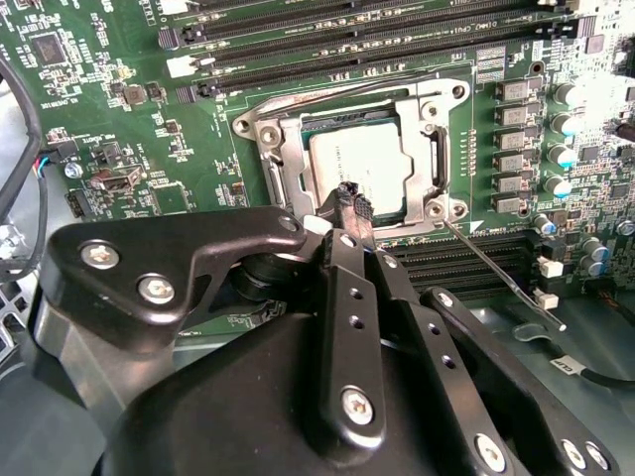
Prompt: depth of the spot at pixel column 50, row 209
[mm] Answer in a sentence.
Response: The camera is 215 millimetres from the spot at pixel column 50, row 209.

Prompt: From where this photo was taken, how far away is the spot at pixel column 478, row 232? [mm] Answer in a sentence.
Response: That's 197 millimetres.

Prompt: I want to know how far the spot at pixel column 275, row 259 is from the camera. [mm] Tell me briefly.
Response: Close to 108 millimetres.

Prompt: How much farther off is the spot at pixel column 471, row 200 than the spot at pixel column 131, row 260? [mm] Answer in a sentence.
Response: My estimate is 115 millimetres.

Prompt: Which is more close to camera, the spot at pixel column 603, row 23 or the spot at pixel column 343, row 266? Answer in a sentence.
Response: That would be the spot at pixel column 343, row 266.

